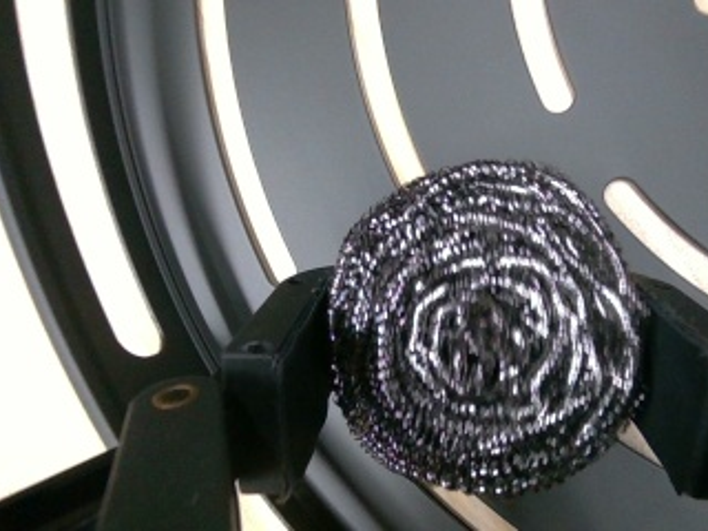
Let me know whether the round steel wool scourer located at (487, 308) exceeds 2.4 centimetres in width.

Yes

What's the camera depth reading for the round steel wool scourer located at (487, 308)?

Approximately 6.5 centimetres

